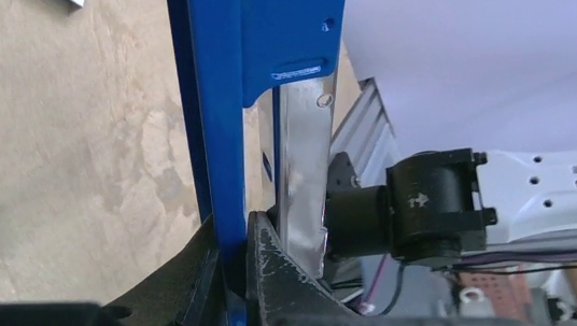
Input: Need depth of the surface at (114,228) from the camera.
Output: 25.1cm from the camera.
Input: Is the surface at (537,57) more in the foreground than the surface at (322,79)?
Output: No
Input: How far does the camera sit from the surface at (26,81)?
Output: Approximately 21.9cm.
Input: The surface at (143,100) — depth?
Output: I'd estimate 28.6cm.
